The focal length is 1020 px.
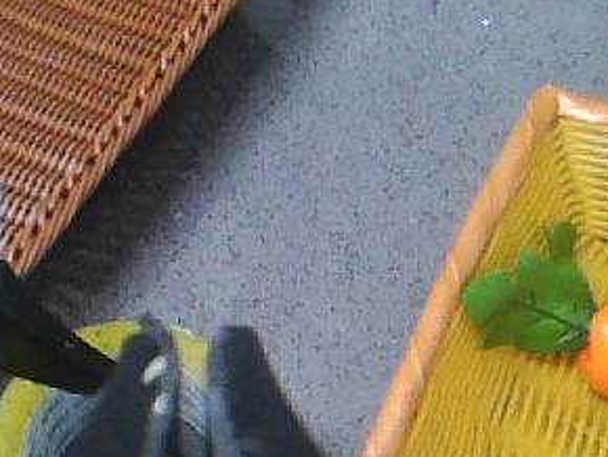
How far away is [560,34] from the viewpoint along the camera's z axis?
60.3cm

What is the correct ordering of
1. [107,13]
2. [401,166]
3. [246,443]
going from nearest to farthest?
[246,443]
[401,166]
[107,13]

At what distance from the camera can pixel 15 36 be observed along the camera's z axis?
58.9 cm

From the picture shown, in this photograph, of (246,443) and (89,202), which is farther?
(89,202)

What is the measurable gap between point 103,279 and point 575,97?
0.239 meters

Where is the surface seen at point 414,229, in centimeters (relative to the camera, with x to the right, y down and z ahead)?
(5.4, 0.0, 52.5)

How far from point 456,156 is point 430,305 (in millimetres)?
151

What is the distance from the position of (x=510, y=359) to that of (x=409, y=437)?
0.083 m

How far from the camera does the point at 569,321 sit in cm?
45.2

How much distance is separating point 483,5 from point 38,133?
273 millimetres

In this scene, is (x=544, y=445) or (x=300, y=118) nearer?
(x=544, y=445)

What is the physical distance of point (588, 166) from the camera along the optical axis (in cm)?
49.2

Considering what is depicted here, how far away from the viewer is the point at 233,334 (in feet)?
0.349

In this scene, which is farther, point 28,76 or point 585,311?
point 28,76

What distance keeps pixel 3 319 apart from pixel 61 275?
182 mm

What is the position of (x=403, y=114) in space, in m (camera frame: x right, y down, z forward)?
(0.054, -0.063, 0.569)

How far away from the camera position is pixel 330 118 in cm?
56.8

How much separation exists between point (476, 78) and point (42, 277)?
10.35 inches

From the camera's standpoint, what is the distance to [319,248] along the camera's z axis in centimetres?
51.8

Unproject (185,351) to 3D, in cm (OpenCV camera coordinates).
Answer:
(-5.2, 5.4, 45.4)

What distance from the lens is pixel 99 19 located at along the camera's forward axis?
59.5cm

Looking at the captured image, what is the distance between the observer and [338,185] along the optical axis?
54.1 centimetres

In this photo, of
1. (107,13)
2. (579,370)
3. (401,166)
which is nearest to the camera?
(579,370)
